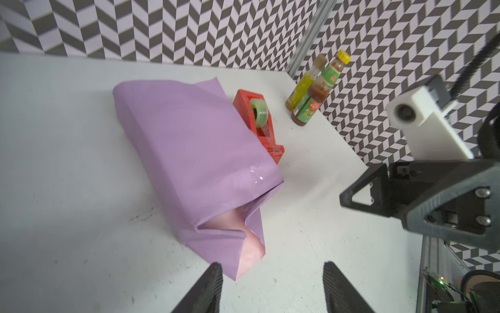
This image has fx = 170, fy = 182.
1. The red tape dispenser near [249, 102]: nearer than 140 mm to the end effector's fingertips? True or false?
false
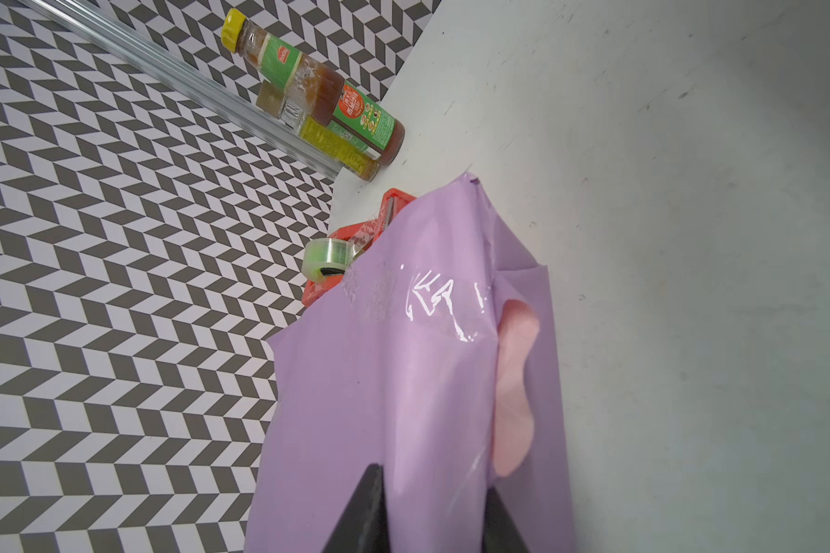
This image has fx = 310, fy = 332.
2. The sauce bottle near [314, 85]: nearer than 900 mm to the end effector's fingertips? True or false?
true
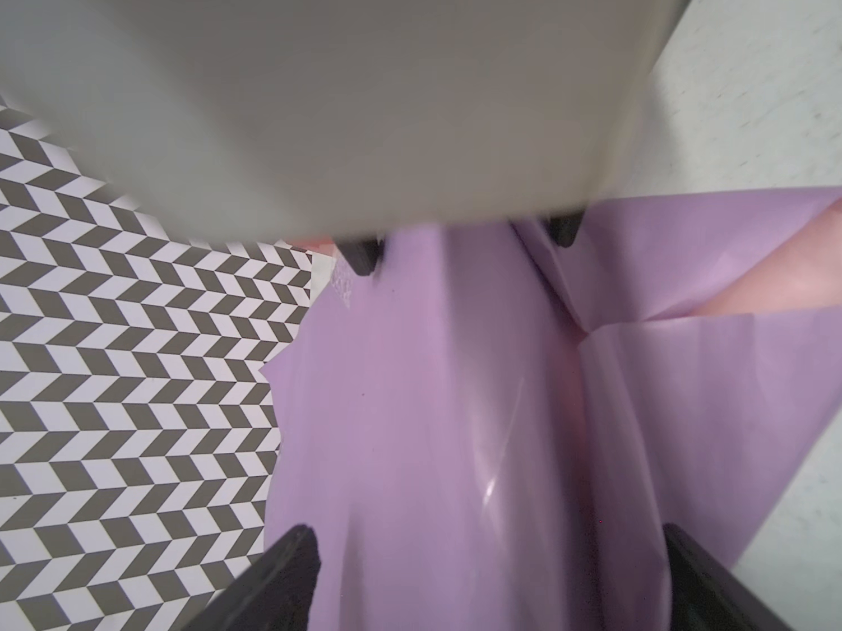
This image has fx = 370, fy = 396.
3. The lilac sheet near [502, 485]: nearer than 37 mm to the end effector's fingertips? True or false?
true
